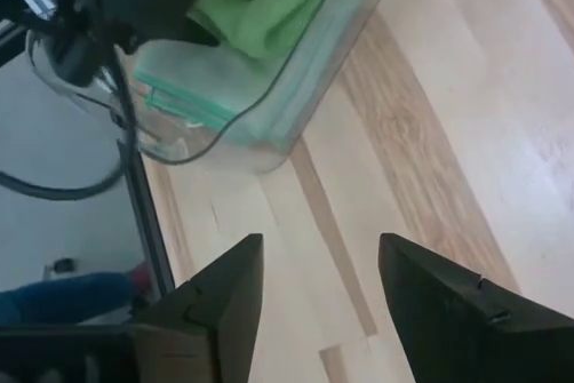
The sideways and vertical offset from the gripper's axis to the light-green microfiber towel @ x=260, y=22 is three centimetres left and seven centimetres up.
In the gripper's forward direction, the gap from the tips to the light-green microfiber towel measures eighteen centimetres.
